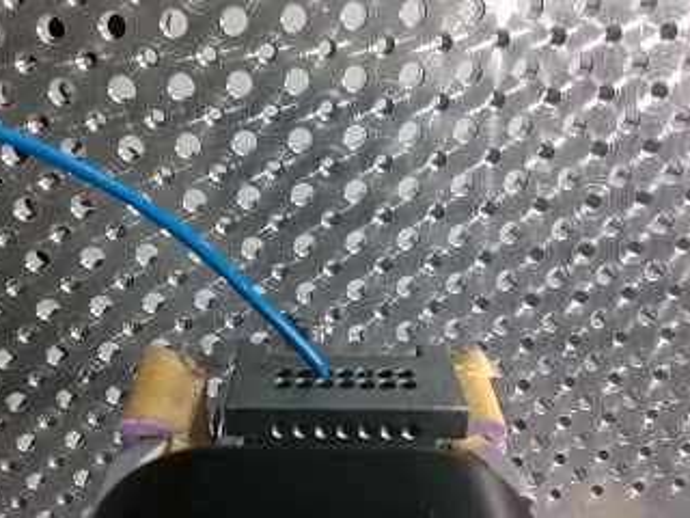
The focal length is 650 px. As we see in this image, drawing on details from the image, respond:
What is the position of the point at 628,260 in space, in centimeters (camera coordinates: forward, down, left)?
(26.5, 0.1, -11.2)

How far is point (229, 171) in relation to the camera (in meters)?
0.23

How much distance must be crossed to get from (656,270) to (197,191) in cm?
18.4

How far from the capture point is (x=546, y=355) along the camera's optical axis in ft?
0.91

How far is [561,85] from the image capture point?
238mm

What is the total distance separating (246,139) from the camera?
23.0 centimetres

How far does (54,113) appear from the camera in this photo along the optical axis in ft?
0.72

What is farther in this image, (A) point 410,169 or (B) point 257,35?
(A) point 410,169

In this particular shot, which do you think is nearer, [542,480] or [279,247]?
[279,247]

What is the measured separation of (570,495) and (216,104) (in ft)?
0.77

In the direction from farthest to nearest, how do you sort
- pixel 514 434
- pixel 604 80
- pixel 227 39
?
pixel 514 434 → pixel 604 80 → pixel 227 39

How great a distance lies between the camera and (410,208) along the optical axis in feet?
0.81

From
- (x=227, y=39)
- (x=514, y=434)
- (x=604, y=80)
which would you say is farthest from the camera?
(x=514, y=434)

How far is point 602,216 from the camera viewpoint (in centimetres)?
25.8

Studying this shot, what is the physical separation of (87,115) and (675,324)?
245 mm

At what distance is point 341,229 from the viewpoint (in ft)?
0.81

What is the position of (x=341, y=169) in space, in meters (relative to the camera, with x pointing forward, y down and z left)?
(0.238, -0.033, 0.001)

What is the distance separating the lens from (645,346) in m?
0.28

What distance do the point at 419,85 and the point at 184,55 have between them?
8.1 centimetres

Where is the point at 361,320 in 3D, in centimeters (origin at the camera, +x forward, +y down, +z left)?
(26.1, 2.5, -0.6)

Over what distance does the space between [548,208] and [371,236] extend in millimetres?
68

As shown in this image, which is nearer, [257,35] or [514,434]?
[257,35]

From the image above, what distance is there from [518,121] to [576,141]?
0.02 m
